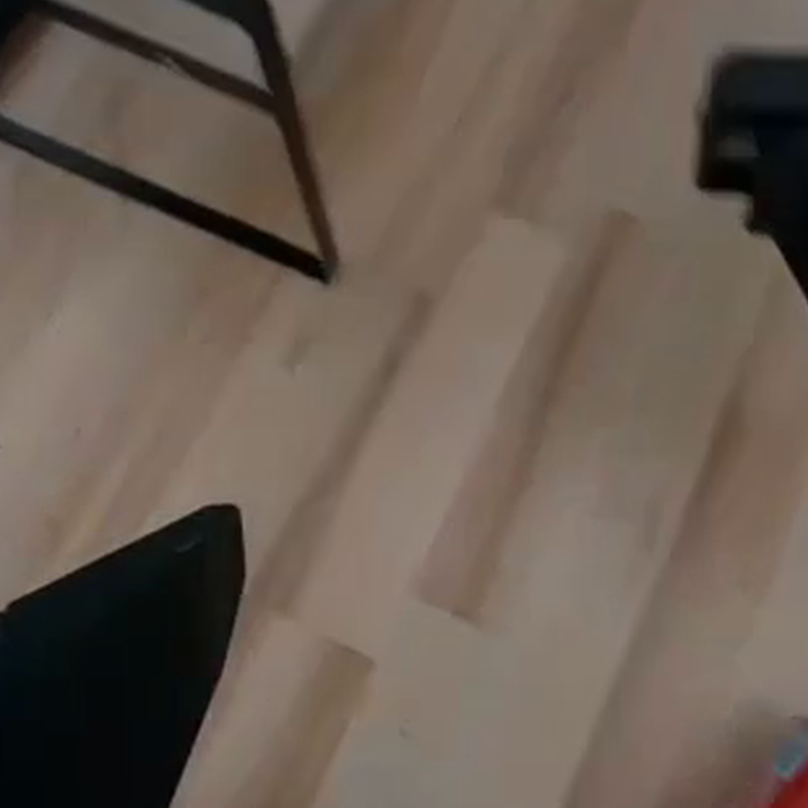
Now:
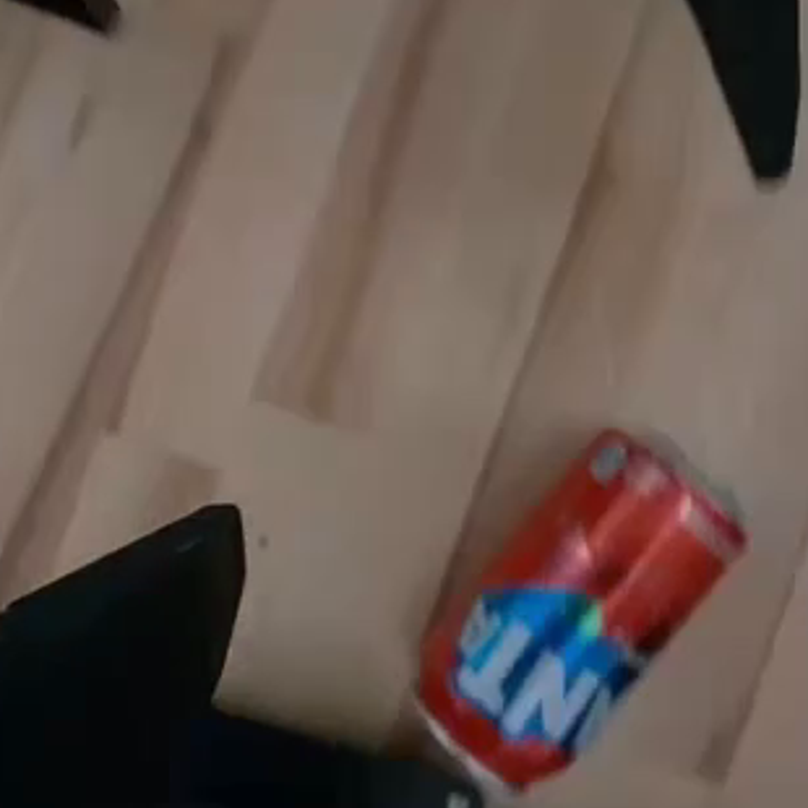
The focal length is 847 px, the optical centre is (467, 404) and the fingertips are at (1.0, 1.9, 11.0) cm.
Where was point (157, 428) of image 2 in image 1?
[323, 615]
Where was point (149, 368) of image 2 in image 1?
[324, 561]
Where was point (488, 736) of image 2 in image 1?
out of view
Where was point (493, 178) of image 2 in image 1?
[634, 426]
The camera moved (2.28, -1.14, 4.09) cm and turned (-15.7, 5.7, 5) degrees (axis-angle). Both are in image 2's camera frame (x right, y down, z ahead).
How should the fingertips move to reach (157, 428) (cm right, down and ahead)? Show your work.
Match in image 1: (323, 615)
Lens distortion: small
With the camera's turn undone = (323, 615) rotated by (15.7, -5.7, -5) degrees = (249, 396)
Parallax in x = 249 - 157 = 92 px
Pixels from centre = 249 - 467 = -218 px
Depth = (focal length · move right - pixels from centre · move ahead) / parallax = (847 · 2.28 - (-218) · 4.09) / 92 = (1931.16 - (-891.62)) / 92 = 2822.78 / 92 = 30.7 cm
Right of the camera = (x - centre x) · depth / focal length = (157 - 467) · 30.7 / 847 = -11.2 cm
Down from the camera = (y - centre y) · depth / focal length = (428 - 404) · 30.7 / 847 = 0.9 cm
Offset = (right, down, depth) - fingertips = (-11.2, 0.9, 30.7) - (1.0, 1.9, 11.0) = (-12.2, -1.0, 19.7) cm
If I closed now, would that point be between the fingertips? no
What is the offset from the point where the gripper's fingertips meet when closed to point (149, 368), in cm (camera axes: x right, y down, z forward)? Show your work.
Match in image 1: (324, 561)
Lens distortion: small
With the camera's turn undone = (324, 561) rotated by (15.7, -5.7, -5) degrees = (242, 344)
Parallax in x = 242 - 149 = 93 px
Pixels from centre = 242 - 467 = -225 px
Depth = (focal length · move right - pixels from centre · move ahead) / parallax = (847 · 2.28 - (-225) · 4.09) / 93 = (1931.16 - (-920.25)) / 93 = 2851.41 / 93 = 30.7 cm
Right of the camera = (x - centre x) · depth / focal length = (149 - 467) · 30.7 / 847 = -11.5 cm
Down from the camera = (y - centre y) · depth / focal length = (368 - 404) · 30.7 / 847 = -1.3 cm
Offset = (right, down, depth) - fingertips = (-11.5, -1.3, 30.7) - (1.0, 1.9, 11.0) = (-12.5, -3.2, 19.7) cm
If I closed now, would that point be between the fingertips? no
